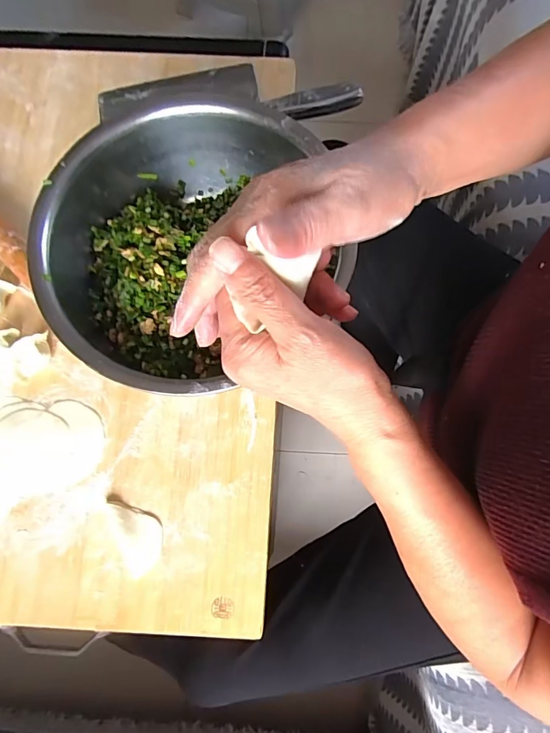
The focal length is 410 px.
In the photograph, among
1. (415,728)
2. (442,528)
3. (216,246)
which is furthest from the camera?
(415,728)

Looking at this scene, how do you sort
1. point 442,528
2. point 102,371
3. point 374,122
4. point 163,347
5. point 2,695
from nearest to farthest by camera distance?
1. point 442,528
2. point 102,371
3. point 163,347
4. point 2,695
5. point 374,122

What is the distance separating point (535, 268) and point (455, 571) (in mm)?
181

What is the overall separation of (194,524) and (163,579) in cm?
5.8

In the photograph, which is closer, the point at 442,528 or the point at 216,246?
the point at 216,246

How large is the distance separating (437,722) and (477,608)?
344mm

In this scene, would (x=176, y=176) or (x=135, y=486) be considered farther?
(x=176, y=176)

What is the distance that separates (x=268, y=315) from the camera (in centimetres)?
18.9

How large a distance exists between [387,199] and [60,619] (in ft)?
1.490

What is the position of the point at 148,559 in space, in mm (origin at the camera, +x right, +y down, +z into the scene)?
(-121, 191, 393)

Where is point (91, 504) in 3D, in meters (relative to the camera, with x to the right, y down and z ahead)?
(-0.182, 0.142, 0.416)

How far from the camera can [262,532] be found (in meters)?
0.396

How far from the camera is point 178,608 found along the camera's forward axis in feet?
1.245

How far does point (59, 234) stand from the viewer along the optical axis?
18.79 inches

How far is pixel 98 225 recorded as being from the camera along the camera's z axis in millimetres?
458

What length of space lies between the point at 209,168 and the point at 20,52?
31.8cm

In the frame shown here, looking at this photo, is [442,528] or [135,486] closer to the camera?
[442,528]

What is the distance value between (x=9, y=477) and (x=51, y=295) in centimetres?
19.7

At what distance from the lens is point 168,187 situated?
1.572ft

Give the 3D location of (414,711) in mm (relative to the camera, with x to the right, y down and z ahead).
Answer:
(200, 495, 528)

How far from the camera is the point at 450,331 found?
18.43 inches

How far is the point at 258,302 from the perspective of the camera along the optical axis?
0.189 metres

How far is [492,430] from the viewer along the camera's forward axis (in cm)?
23.0
